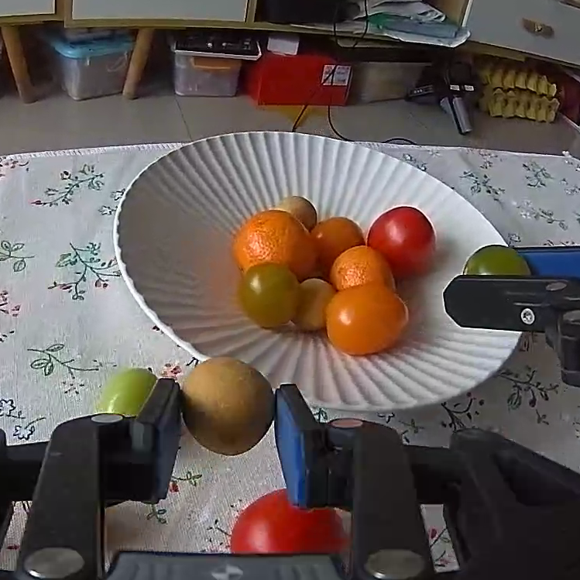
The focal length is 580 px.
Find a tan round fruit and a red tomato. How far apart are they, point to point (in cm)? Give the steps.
Tan round fruit: at (228, 398), depth ≈ 13.7 cm
Red tomato: at (404, 238), depth ≈ 28.2 cm
Gap in the image plane ≈ 10.0 cm
Depth gap = 28.2 - 13.7 = 14.5 cm
Total distance = sqrt(gap in the image plane^2 + depth gap^2) = sqrt(10.0^2 + 14.5^2) = 17.6 cm
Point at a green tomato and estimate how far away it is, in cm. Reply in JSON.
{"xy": [128, 388], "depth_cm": 22.1}
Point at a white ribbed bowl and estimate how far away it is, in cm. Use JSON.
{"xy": [180, 217], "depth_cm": 29.7}
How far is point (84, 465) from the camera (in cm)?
8.6
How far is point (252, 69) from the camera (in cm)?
124.9
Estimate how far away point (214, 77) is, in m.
1.220
